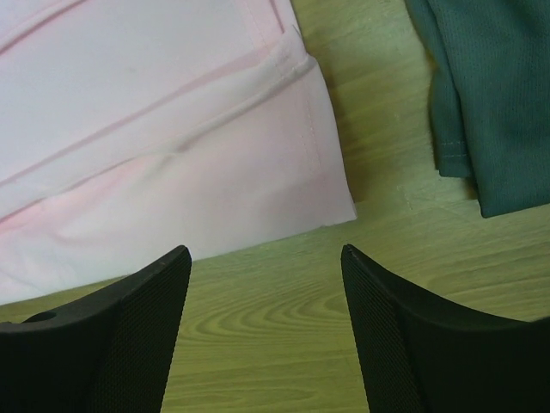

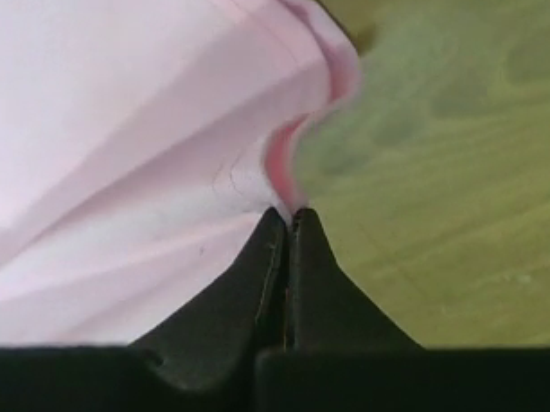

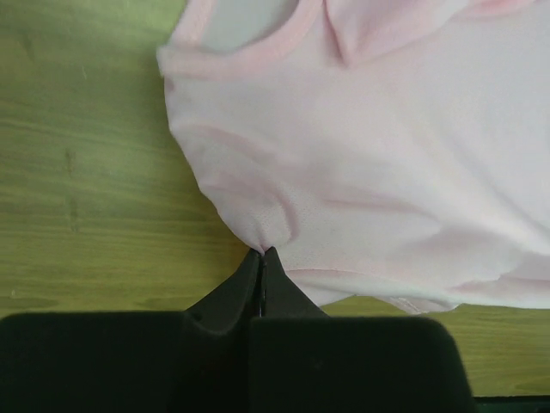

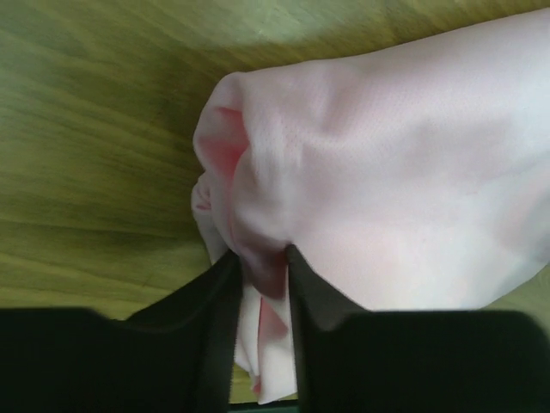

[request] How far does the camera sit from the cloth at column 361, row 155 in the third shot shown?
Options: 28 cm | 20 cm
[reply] 20 cm
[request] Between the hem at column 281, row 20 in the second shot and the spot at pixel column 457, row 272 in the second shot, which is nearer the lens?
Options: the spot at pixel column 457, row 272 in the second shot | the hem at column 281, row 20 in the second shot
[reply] the hem at column 281, row 20 in the second shot
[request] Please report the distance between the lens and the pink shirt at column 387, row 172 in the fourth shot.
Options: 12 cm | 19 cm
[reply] 12 cm
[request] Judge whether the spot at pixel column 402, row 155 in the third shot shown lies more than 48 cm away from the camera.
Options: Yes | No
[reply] No
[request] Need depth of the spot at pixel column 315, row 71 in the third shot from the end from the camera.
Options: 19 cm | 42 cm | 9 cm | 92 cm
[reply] 19 cm
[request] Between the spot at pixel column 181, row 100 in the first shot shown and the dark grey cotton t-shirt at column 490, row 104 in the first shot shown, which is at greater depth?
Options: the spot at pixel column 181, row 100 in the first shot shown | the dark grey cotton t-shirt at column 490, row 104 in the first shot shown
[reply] the spot at pixel column 181, row 100 in the first shot shown
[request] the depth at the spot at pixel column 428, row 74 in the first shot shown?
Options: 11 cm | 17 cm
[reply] 17 cm
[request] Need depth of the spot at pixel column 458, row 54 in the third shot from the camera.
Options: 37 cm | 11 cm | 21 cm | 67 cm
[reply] 21 cm
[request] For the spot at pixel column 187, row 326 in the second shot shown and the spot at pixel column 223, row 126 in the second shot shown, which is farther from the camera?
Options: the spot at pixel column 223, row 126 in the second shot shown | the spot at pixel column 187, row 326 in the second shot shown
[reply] the spot at pixel column 223, row 126 in the second shot shown
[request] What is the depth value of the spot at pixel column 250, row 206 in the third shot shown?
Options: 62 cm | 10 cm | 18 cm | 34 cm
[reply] 18 cm
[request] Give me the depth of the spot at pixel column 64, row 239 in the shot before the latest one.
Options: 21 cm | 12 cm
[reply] 21 cm
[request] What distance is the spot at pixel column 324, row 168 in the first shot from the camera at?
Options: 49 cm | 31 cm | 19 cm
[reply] 19 cm
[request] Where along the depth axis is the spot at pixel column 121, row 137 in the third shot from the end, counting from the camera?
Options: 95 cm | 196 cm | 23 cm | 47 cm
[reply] 23 cm
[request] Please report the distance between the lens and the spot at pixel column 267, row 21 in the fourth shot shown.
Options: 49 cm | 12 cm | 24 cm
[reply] 12 cm
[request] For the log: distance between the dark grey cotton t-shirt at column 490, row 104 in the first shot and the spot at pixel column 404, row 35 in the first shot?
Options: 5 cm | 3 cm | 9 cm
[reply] 5 cm
